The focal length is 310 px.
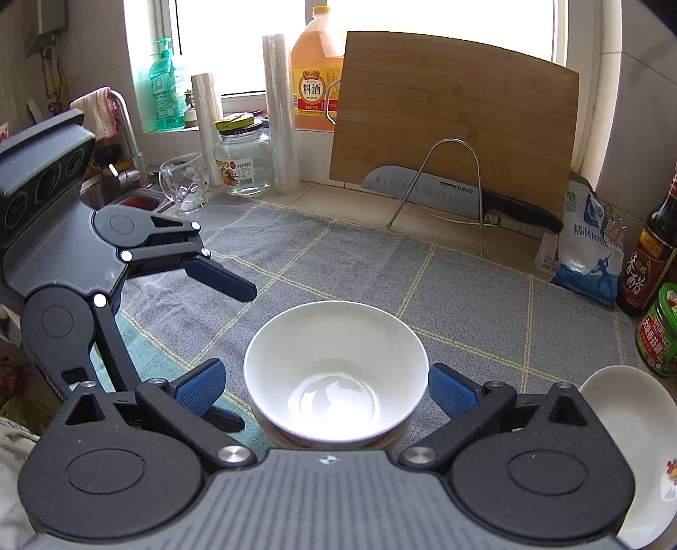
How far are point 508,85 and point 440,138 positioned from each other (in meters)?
0.14

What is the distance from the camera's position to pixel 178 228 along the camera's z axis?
8.16 inches

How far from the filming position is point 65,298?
120 mm

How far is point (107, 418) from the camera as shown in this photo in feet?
0.19

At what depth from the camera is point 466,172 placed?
0.39 meters

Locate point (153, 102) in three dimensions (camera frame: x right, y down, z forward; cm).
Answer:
(-51.2, -55.3, 71.4)

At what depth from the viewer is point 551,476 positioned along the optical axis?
38 millimetres

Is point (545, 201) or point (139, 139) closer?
point (545, 201)

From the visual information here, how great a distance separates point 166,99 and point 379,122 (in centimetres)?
65.2

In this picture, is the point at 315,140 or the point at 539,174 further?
the point at 315,140

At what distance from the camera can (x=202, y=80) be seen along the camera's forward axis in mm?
482

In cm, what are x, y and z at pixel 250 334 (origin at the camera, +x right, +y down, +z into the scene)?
(-7.9, 4.7, 32.2)

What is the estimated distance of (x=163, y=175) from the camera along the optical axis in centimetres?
49.1

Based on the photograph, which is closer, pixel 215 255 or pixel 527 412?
pixel 527 412

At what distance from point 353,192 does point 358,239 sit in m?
0.17

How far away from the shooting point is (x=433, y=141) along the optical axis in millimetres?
395

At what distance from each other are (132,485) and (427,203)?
46.1 cm
